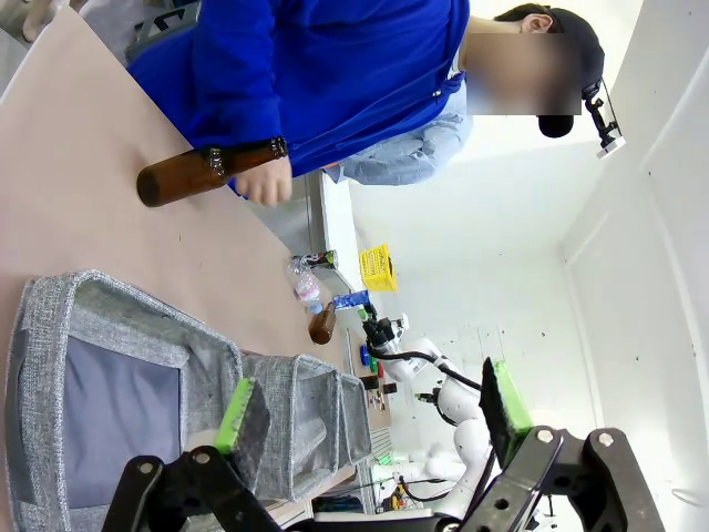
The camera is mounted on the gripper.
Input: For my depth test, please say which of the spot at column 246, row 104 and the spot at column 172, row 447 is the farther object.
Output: The spot at column 246, row 104
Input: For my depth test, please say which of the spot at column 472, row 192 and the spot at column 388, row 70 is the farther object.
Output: The spot at column 472, row 192
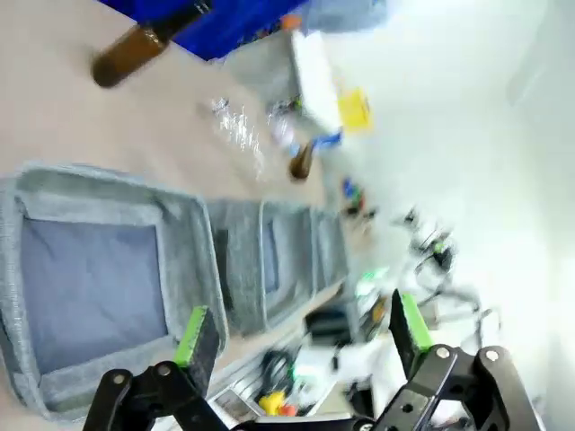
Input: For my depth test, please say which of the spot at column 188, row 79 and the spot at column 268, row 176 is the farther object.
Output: The spot at column 268, row 176
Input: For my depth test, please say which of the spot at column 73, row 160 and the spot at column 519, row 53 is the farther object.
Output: The spot at column 519, row 53
